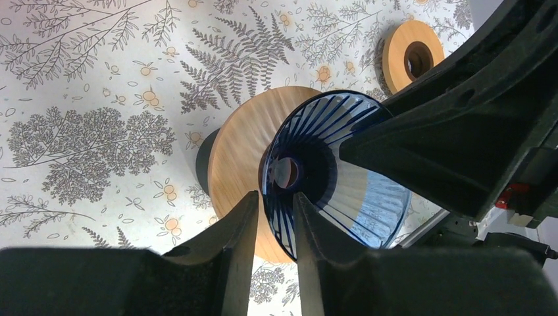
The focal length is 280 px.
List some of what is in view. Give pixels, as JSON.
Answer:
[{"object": "wooden ring", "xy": [244, 151]}, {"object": "blue ribbed glass dripper", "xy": [329, 126]}]

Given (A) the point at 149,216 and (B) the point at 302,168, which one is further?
(A) the point at 149,216

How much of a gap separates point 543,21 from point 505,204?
81 mm

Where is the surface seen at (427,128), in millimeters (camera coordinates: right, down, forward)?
(69, -15, 131)

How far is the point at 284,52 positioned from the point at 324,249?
1.010ft

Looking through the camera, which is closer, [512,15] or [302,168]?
[512,15]

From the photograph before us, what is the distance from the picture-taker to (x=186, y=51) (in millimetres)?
293

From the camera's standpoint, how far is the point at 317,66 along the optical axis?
362 mm

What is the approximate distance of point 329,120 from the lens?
16.4 centimetres

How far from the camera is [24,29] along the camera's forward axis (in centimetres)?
23.7

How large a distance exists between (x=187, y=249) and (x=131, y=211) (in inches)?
9.36

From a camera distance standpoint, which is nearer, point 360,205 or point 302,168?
point 360,205

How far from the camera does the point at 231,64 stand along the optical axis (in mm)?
314

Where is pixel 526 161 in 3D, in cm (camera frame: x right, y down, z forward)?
(10.4, 0.0, 11.8)

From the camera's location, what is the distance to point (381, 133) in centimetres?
14.7

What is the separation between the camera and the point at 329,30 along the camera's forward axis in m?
0.367

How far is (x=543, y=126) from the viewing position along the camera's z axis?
3.85 inches

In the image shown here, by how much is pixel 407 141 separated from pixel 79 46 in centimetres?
28.6
